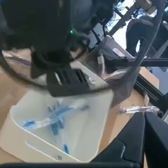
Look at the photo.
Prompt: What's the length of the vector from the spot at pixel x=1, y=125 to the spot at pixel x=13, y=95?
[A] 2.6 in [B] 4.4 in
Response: A

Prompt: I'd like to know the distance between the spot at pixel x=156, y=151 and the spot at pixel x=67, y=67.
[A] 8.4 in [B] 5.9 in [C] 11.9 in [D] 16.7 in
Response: A

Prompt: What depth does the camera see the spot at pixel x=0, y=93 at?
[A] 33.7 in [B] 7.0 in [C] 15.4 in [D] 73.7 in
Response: C

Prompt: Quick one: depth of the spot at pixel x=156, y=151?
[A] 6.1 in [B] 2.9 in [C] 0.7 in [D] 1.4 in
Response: B

